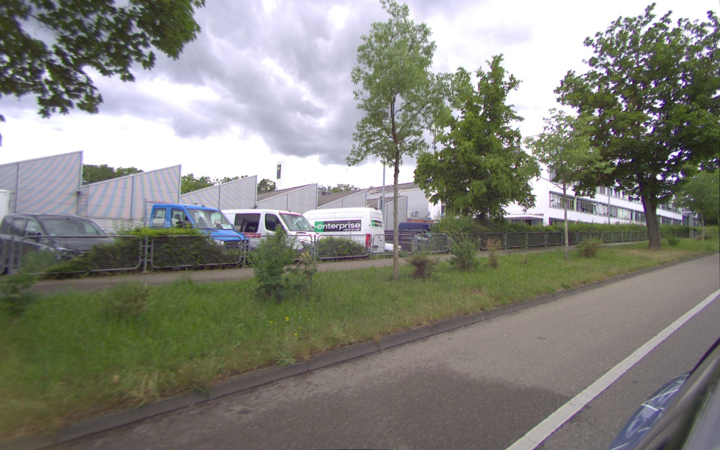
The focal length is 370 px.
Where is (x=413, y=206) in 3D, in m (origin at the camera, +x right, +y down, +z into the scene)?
(11.66, -2.67, 74.87)

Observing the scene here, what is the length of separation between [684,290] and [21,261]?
14.6m

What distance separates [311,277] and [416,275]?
2295mm

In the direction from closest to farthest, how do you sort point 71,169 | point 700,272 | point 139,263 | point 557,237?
point 139,263 → point 700,272 → point 557,237 → point 71,169

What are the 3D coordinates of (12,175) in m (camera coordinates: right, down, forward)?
(-31.01, -3.91, 33.69)

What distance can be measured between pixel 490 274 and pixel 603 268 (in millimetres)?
4190

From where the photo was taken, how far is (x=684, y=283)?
31.7 feet

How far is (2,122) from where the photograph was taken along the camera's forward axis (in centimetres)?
559

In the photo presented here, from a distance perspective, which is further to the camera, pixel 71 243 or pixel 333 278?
pixel 71 243

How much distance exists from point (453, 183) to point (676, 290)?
42.8 ft

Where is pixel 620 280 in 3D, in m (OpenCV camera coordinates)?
(7.23, 1.56, 10.16)

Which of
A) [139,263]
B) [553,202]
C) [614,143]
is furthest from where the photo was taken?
[553,202]

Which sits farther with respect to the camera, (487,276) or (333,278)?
(487,276)

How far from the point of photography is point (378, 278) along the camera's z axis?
770cm

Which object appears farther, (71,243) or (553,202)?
(553,202)

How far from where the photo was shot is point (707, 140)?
715 inches

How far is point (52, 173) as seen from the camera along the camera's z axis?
35.3 meters

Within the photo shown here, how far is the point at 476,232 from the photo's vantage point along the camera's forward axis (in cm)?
1856

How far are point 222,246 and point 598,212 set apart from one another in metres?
69.7

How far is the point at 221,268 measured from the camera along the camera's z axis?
10658mm

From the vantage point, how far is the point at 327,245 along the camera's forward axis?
13069 mm

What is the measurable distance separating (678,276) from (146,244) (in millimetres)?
14867

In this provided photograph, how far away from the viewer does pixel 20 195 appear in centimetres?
3398
